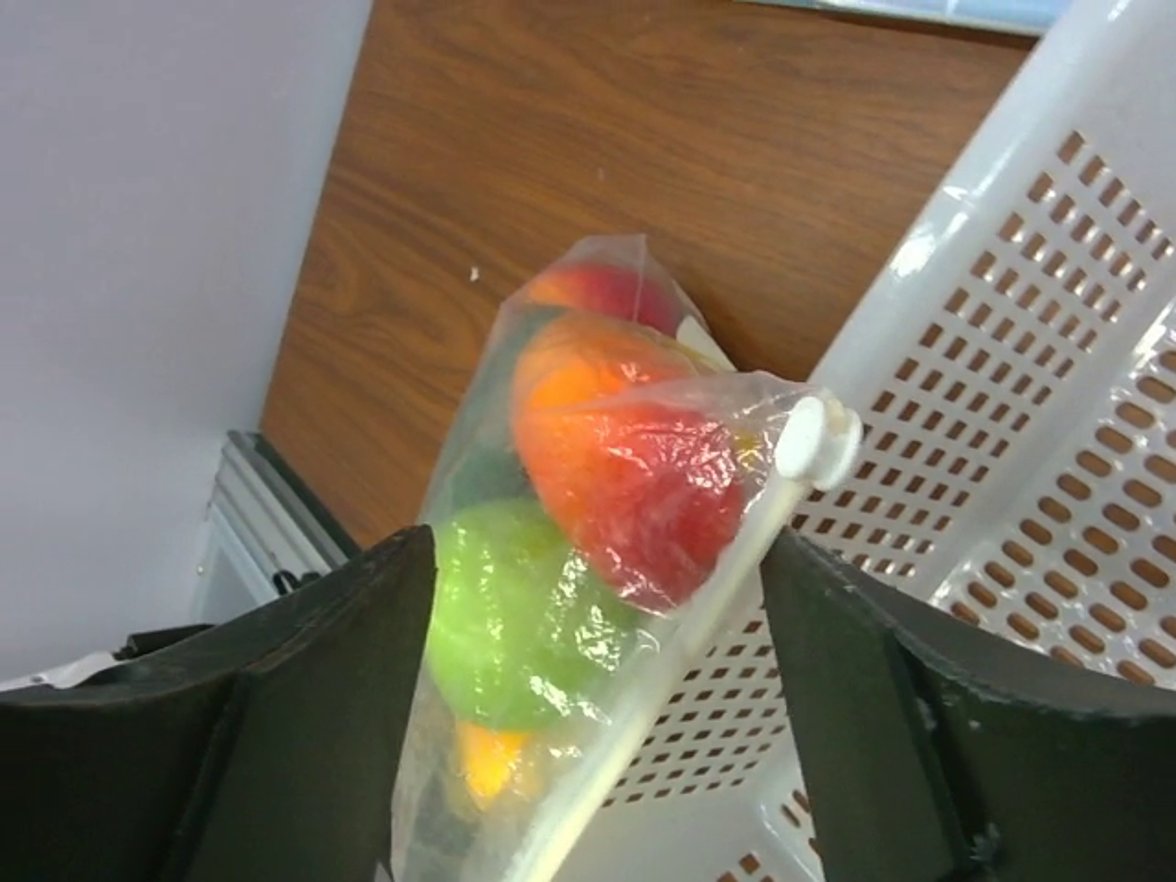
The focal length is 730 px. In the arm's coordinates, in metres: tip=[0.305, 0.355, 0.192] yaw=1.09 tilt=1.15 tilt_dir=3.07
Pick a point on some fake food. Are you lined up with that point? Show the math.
Fake food: pixel (634, 462)
Going straight down, the gripper lands at: (676, 539)
Gap right in the image ≈ -0.014 m
Gap up in the image ≈ 0.020 m
Image right, in the arm's axes = (cos(yaw), sin(yaw)) = (cos(1.09), sin(1.09)) = (0.462, 0.887)
Image up, in the arm's axes = (-sin(yaw), cos(yaw)) = (-0.887, 0.462)
Move = gap right · image right + gap up · image up = -0.014 · (0.462, 0.887) + 0.020 · (-0.887, 0.462) = (-0.024, -0.003) m
New position = tip + move = (0.305, 0.355) + (-0.024, -0.003) = (0.281, 0.352) m
Distance to move = √((-0.024)² + (-0.003)²) = 0.024 m
Lined up (within 0.02 m)? 0.024 ≥ 0.02, so no
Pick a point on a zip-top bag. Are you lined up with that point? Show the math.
Zip-top bag: pixel (482, 482)
Going straight down, the gripper lands at: (676, 539)
Gap right in the image ≈ -0.093 m
Gap up in the image ≈ 0.019 m
Image right, in the arm's axes = (cos(yaw), sin(yaw)) = (cos(1.09), sin(1.09)) = (0.462, 0.887)
Image up, in the arm's axes = (-sin(yaw), cos(yaw)) = (-0.887, 0.462)
Move = gap right · image right + gap up · image up = -0.093 · (0.462, 0.887) + 0.019 · (-0.887, 0.462) = (-0.060, -0.074) m
New position = tip + move = (0.305, 0.355) + (-0.060, -0.074) = (0.245, 0.281) m
Distance to move = √((-0.060)² + (-0.074)²) = 0.095 m
Lined up (within 0.02 m)? 0.095 ≥ 0.02, so no
